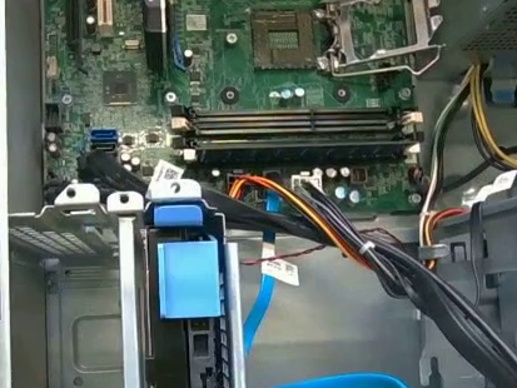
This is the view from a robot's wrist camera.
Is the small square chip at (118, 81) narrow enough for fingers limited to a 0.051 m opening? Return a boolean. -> True
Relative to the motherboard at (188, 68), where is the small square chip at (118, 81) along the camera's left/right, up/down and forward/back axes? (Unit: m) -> Left 0.045 m; down 0.011 m; back 0.005 m
